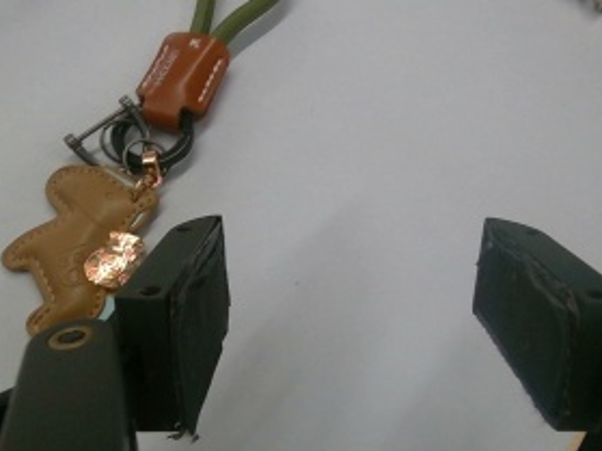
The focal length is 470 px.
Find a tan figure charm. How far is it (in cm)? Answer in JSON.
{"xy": [102, 208], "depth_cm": 14.5}
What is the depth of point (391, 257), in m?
0.163
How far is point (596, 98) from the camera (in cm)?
20.7
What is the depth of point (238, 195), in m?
0.162
